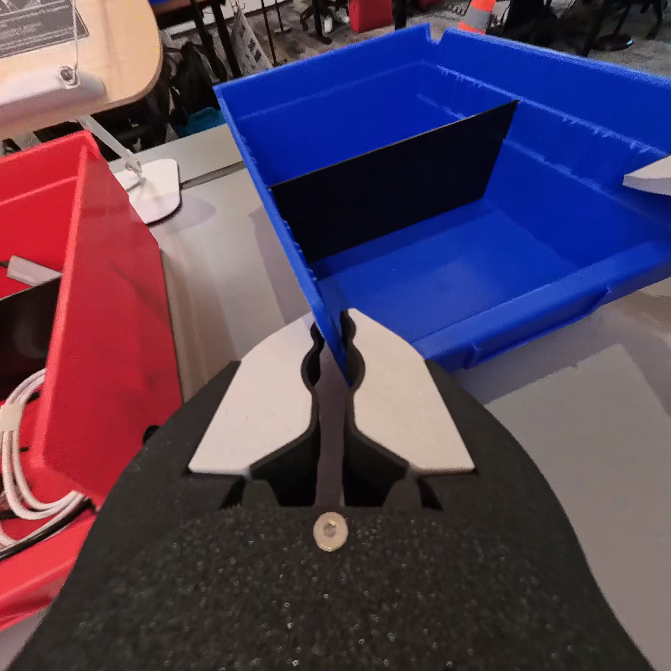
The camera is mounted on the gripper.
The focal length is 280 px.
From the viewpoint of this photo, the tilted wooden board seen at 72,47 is 22 centimetres away.
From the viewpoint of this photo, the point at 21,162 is 22 centimetres away.
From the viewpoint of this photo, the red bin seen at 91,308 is 13 centimetres away.
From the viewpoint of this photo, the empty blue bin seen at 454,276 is 22 centimetres away.
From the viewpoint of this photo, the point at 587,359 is 17 centimetres away.
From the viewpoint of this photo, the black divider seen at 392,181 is 21 centimetres away.
